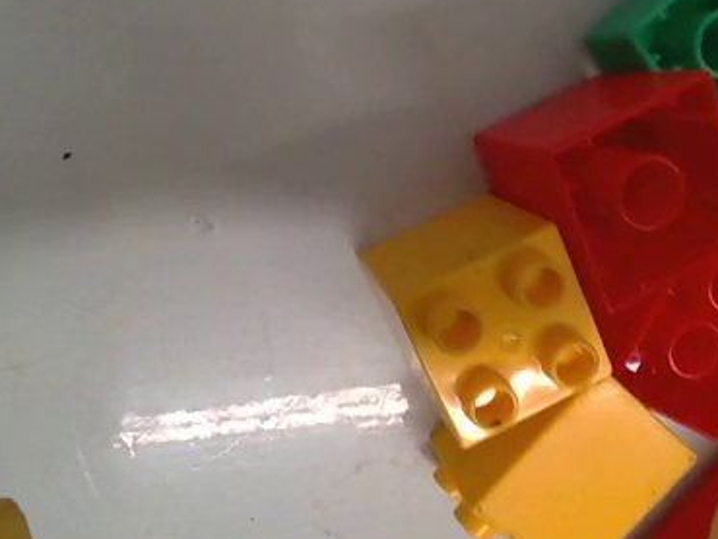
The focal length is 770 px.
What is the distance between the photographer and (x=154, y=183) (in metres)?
0.154

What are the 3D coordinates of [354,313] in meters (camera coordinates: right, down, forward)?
(-0.001, 0.010, 0.168)

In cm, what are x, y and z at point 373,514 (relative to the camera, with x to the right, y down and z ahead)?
(0.3, 5.8, 18.1)

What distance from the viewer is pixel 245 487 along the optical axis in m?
0.173

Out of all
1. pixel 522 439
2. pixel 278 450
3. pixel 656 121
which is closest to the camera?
pixel 656 121

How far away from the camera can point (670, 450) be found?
0.500ft

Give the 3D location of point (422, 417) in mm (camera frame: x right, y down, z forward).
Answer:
(14, 34, 177)

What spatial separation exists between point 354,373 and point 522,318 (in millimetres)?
51

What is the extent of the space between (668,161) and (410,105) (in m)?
0.055

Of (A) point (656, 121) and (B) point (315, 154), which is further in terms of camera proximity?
(B) point (315, 154)

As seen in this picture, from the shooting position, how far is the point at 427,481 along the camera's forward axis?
18.1 centimetres

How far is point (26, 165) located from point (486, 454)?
108 millimetres

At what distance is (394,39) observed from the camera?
6.11 inches

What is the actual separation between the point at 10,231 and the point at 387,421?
3.55 inches

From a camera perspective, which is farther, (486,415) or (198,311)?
(198,311)

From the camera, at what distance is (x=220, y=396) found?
16.7cm

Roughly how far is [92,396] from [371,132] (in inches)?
3.20

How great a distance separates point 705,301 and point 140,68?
0.123 meters

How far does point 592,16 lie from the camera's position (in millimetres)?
161

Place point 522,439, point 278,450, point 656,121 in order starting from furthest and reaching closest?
point 278,450
point 522,439
point 656,121

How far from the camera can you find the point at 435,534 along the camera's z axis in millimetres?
185

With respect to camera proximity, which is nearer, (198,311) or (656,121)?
(656,121)

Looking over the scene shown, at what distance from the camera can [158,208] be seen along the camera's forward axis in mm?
155
